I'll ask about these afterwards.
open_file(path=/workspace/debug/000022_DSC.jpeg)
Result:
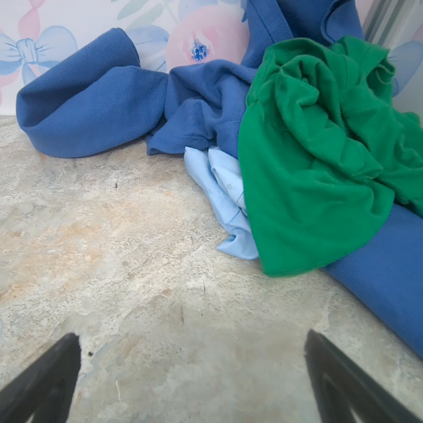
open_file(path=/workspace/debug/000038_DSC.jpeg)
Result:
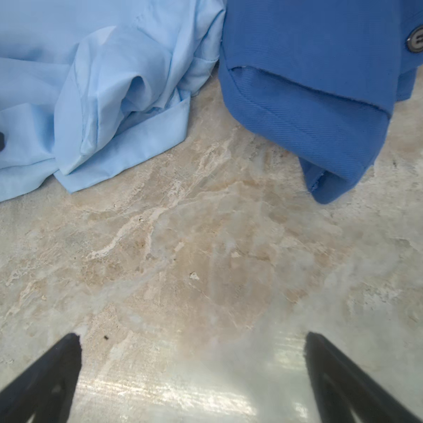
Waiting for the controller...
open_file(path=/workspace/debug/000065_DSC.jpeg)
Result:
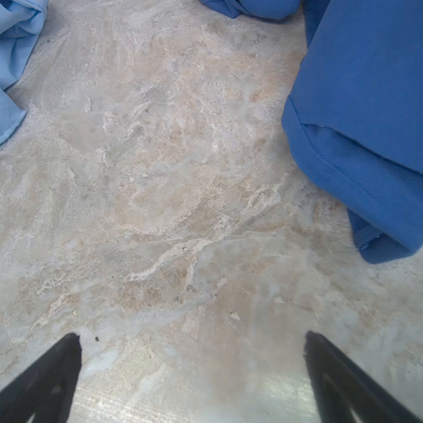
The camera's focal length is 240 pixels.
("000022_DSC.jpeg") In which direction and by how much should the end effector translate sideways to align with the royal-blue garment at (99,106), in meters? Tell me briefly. Around 0.114 m to the left.
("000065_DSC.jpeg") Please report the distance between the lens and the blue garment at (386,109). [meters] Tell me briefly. Around 0.177 m.
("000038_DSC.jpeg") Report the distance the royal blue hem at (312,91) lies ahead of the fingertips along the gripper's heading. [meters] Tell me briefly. 0.130 m from the fingertips.
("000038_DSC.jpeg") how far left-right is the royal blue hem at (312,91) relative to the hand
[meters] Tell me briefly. Close to 0.086 m to the right.
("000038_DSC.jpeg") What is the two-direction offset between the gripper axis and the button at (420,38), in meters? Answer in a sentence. I'd say 0.201 m to the right and 0.120 m up.
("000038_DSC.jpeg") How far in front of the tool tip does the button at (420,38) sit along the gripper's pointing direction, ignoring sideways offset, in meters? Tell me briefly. 0.189 m more.
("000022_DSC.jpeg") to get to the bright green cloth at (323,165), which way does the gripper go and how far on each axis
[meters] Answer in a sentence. Head 0.110 m to the right, 0.028 m up and 0.136 m forward.
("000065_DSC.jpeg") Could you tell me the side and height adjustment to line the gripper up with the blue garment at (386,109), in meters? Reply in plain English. 0.143 m to the right and 0.070 m up in the gripper's frame.
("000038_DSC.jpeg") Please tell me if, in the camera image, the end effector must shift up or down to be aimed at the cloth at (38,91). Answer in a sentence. Move the hand up.
